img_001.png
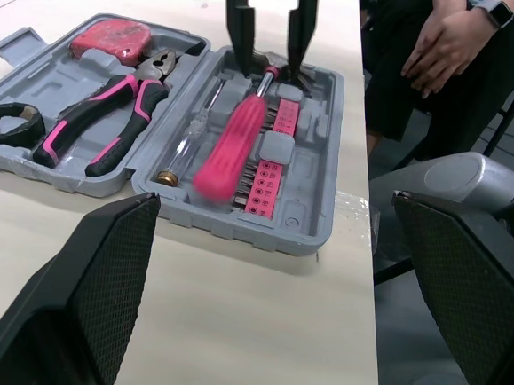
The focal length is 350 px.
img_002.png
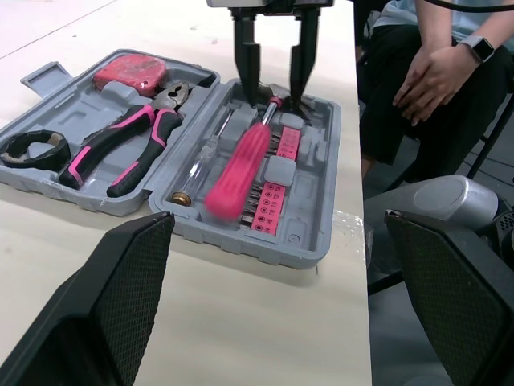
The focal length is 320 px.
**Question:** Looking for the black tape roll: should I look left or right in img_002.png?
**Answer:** left

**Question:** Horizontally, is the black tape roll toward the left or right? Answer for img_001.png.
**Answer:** left

